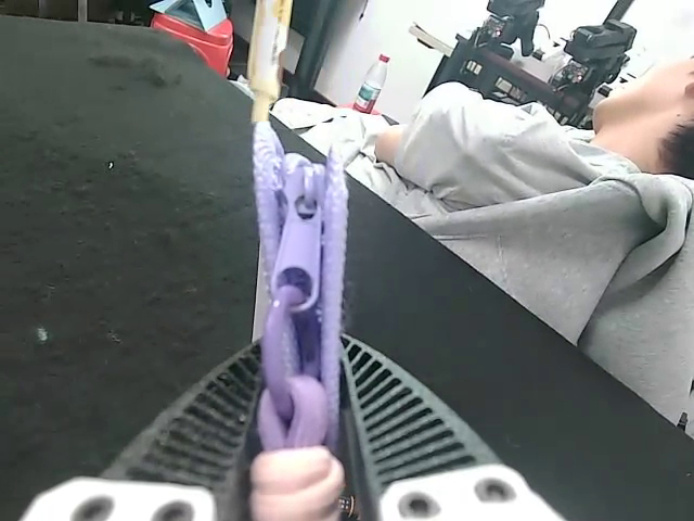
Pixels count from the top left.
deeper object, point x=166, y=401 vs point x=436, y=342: point x=436, y=342
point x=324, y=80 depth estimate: 2392 millimeters
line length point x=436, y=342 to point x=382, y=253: 112 millimeters
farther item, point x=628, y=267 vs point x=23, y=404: point x=628, y=267
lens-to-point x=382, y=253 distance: 490 millimeters
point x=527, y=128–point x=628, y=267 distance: 178 millimeters
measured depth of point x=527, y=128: 513 millimeters
